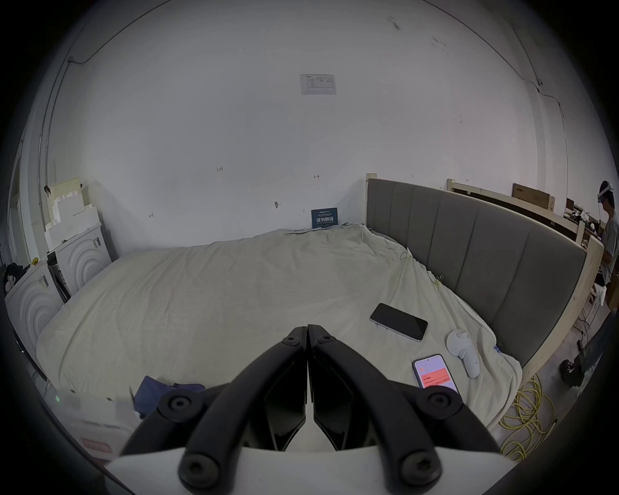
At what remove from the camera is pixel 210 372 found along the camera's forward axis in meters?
0.319

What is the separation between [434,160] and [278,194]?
4.083ft

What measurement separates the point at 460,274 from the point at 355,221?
0.891 meters

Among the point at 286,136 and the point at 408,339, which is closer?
the point at 408,339

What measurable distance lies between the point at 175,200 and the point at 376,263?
1.293 metres

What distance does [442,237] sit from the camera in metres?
0.490

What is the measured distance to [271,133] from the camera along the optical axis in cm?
96.5

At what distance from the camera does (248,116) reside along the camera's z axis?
0.897 meters

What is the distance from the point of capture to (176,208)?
103.9cm

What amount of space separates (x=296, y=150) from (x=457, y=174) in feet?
4.594

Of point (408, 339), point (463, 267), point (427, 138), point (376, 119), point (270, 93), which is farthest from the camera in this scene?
point (427, 138)

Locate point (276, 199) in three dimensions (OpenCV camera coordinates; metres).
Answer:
(-0.214, -0.311, 1.131)

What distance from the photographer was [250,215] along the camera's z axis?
1145 mm

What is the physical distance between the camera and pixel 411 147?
1084mm

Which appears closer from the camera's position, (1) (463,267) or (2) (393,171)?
(1) (463,267)

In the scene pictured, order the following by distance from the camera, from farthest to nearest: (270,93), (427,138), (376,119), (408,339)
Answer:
(427,138)
(376,119)
(270,93)
(408,339)

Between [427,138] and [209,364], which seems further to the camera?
[427,138]

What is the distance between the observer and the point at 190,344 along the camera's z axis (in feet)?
1.257

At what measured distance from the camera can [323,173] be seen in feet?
3.631

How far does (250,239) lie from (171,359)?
82.8cm

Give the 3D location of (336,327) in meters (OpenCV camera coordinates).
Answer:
(0.067, 0.202, 0.433)

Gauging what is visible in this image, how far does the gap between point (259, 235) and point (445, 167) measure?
157.7cm

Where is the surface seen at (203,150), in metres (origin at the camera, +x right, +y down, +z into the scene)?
(-0.674, -0.617, 0.933)
